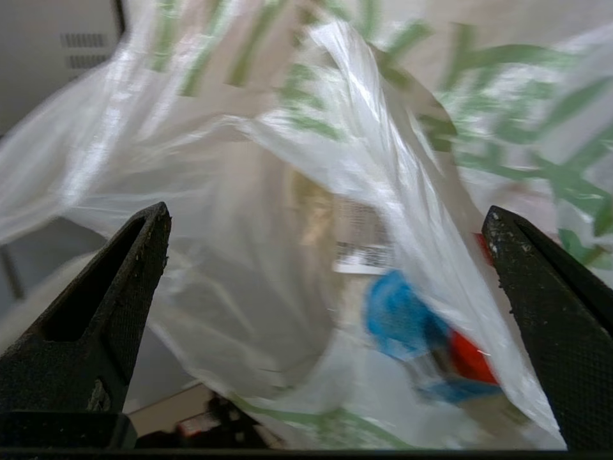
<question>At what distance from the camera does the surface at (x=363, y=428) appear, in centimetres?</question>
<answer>22.0 centimetres.</answer>
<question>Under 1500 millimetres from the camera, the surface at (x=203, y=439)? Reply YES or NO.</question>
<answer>YES.</answer>
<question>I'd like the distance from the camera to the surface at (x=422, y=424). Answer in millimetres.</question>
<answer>204 millimetres.</answer>
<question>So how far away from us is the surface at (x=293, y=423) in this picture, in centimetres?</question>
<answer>24.2 centimetres.</answer>
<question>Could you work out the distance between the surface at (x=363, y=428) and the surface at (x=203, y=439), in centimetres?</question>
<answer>53.1 centimetres.</answer>
